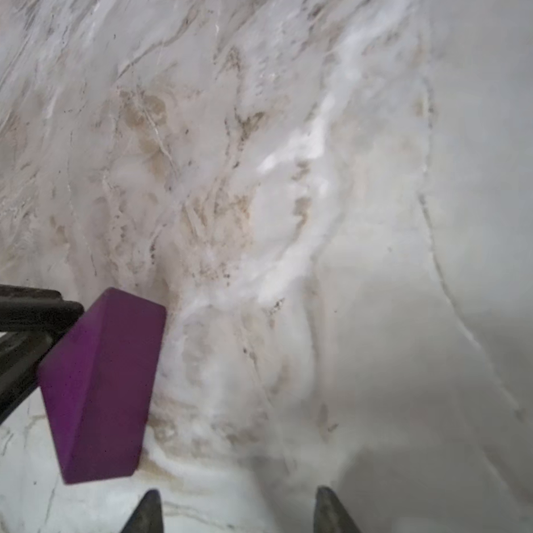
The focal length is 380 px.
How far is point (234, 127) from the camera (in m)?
0.153
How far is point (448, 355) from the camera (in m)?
0.093
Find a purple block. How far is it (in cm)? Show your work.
Position in the image: (102, 384)
Opposite edges: (37, 376), (150, 397)
Span in pixels = sqrt((150 - 37)^2 + (397 - 376)^2) = 115 px
Real span ≈ 4.1 cm
Distance = focal length * real span / span in pixels = 380 * 4.1 / 115 = 13.5 cm
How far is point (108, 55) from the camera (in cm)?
22.7
